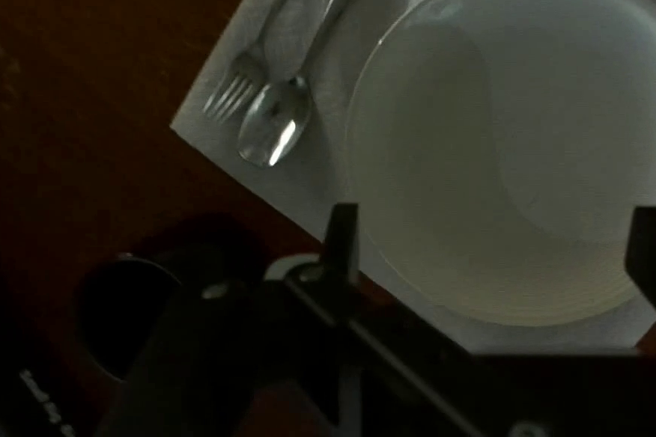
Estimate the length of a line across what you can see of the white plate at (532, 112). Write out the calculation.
Actual size ~ 22.8 cm
Edge pixels: (403, 278), (655, 6)
Size in the image = sqrt((655 - 403)**2 + (278 - 6)**2) = 371 px
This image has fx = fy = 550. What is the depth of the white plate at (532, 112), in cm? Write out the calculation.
Distance = focal length * actual size / size in the image = 550 * 22.8 / 371 = 33.8 cm
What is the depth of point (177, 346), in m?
0.094
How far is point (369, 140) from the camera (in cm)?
36.6
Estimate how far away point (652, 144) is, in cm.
33.8
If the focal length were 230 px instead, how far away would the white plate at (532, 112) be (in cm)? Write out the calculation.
Distance = focal length * actual size / size in the image = 230 * 22.8 / 371 = 14.1 cm
